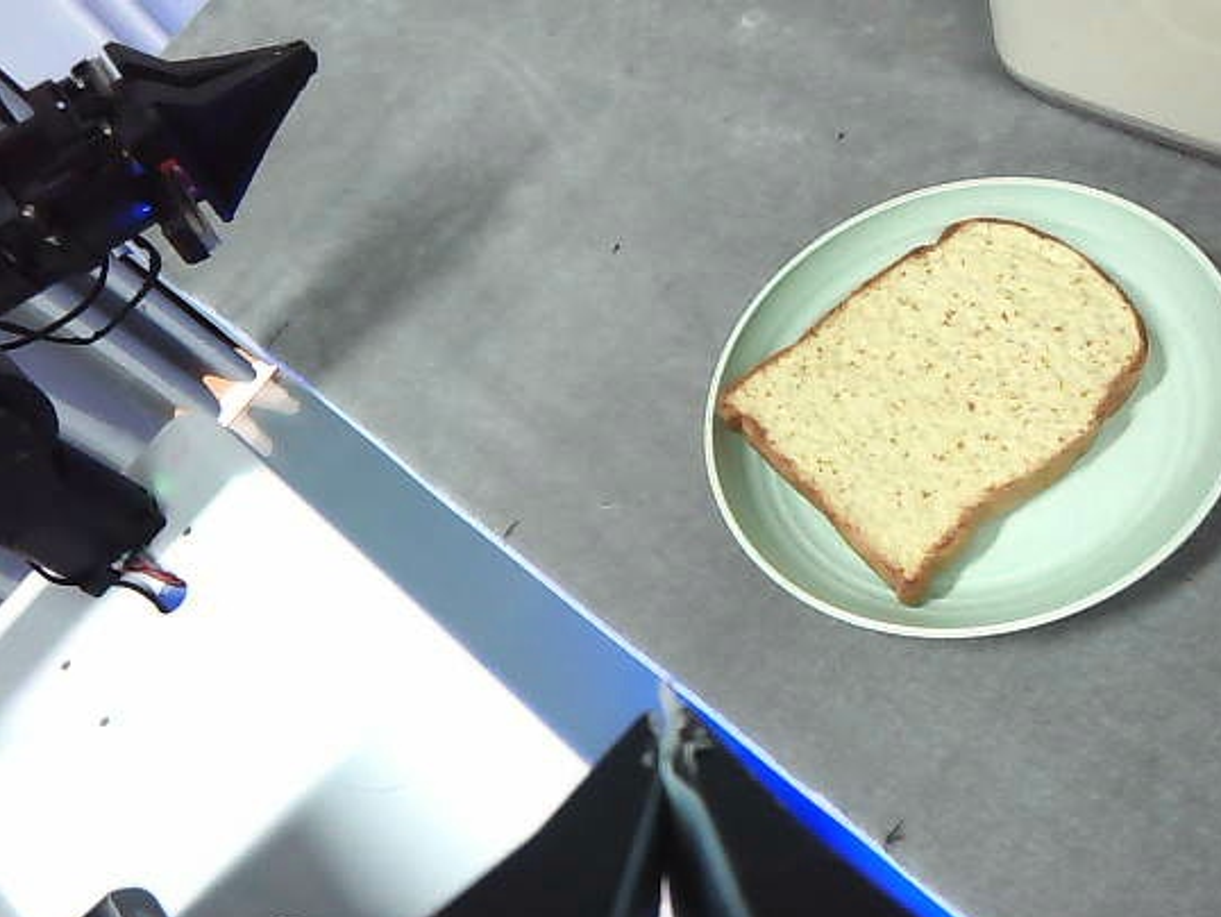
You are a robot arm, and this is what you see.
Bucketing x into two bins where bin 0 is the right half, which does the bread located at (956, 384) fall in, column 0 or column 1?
column 0
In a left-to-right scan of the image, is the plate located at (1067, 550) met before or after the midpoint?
after
